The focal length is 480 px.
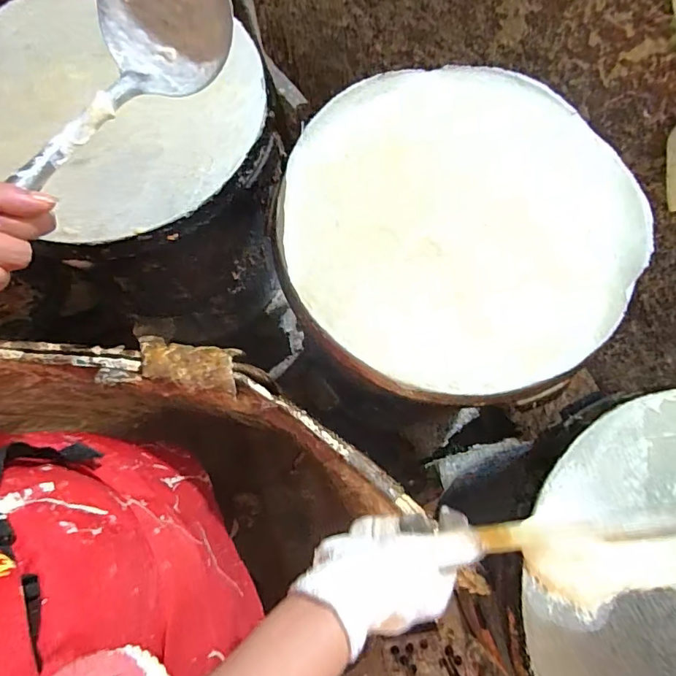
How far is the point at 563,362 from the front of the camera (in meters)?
0.471

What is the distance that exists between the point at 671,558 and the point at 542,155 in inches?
16.23

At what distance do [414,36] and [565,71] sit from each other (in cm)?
33.3

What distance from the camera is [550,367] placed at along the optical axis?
1.543 feet

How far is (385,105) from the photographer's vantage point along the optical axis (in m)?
0.549

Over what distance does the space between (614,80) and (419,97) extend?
0.916 ft

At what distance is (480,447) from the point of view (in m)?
0.957

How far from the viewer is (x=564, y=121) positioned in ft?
1.795

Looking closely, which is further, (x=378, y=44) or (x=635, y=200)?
(x=378, y=44)

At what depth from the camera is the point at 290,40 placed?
1316mm

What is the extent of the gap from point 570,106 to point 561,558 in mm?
483

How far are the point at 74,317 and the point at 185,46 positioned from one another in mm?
806

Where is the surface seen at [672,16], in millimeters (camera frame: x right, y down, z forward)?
(363, -349, 522)

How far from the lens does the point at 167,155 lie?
1.775 feet

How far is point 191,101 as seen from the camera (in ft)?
1.865

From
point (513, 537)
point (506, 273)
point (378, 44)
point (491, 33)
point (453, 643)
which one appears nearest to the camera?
point (513, 537)

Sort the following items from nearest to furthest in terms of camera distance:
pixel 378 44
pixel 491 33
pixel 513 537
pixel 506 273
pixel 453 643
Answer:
pixel 513 537, pixel 506 273, pixel 491 33, pixel 378 44, pixel 453 643

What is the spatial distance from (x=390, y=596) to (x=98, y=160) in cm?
52.8

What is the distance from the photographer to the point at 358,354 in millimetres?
477

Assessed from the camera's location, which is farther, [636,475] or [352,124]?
[352,124]

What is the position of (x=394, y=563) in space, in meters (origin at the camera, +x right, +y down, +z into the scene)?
(0.042, 0.168, 0.359)

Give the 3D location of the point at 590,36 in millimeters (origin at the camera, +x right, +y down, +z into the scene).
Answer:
(321, -383, 612)

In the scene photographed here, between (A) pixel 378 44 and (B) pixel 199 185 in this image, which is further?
(A) pixel 378 44
